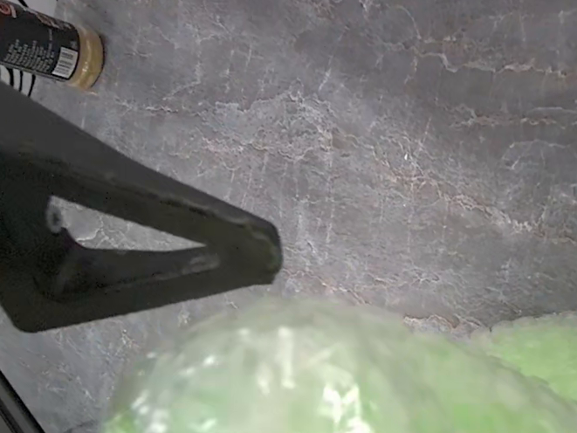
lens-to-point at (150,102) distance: 17.1 inches
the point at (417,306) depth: 10.4 inches
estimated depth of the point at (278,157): 13.5 inches
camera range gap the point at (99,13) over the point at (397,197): 8.3 inches
